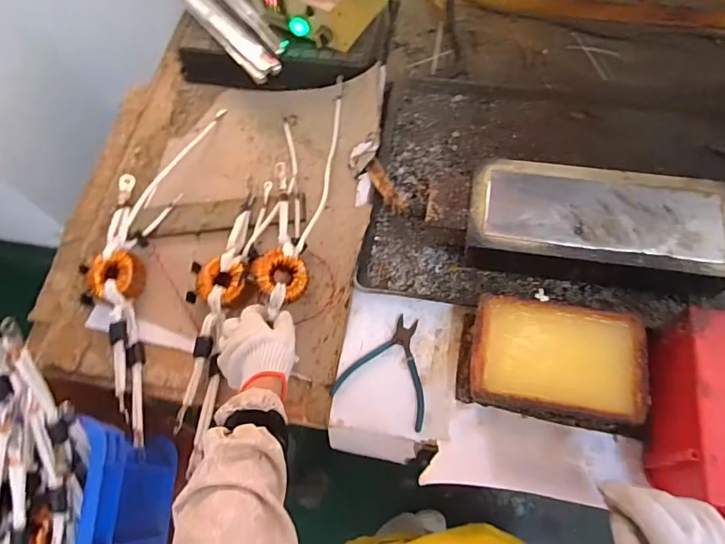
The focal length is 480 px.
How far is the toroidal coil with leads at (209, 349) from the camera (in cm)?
70.0
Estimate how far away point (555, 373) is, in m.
0.564
